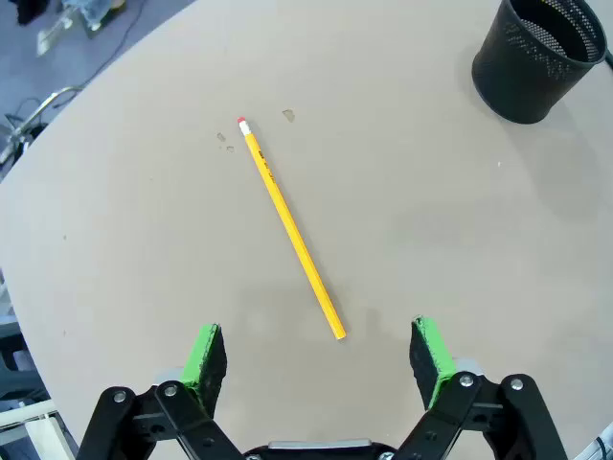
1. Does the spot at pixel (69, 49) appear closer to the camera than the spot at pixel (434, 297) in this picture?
No.
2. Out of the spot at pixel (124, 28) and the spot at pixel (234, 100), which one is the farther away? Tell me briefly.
The spot at pixel (124, 28) sits farther back.
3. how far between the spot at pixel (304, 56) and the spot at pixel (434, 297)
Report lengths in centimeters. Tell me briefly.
My estimate is 22.3 centimetres.
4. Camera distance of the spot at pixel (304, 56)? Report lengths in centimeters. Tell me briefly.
The depth is 27.2 centimetres.
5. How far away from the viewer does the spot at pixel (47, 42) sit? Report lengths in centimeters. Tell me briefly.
Its depth is about 150.0 centimetres.
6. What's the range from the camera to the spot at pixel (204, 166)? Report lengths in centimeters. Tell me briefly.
27.3 centimetres.
